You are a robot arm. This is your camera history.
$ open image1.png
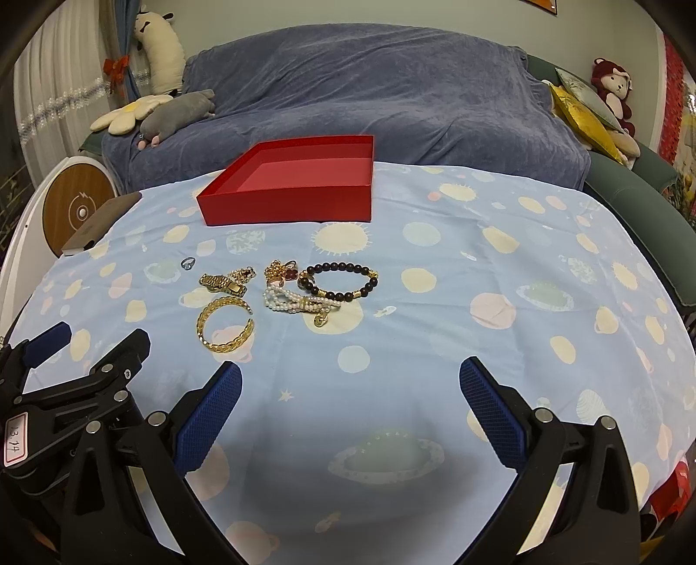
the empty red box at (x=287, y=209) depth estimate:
32.2 cm
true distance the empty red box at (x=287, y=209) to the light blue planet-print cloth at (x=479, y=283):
24.0 cm
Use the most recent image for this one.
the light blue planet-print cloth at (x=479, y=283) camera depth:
25.0 cm
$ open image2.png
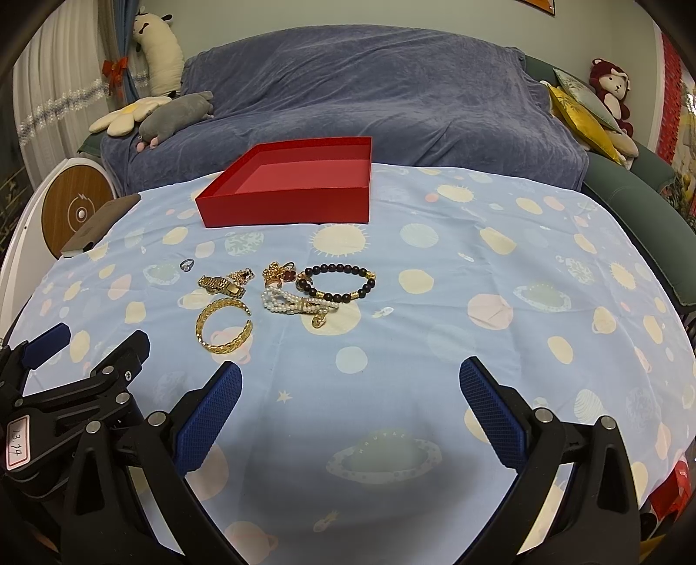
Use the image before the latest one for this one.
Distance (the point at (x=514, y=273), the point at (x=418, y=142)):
71.1 cm
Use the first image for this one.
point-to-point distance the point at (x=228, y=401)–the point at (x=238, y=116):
128.0 cm
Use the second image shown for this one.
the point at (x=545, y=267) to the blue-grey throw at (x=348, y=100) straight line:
109.1 cm
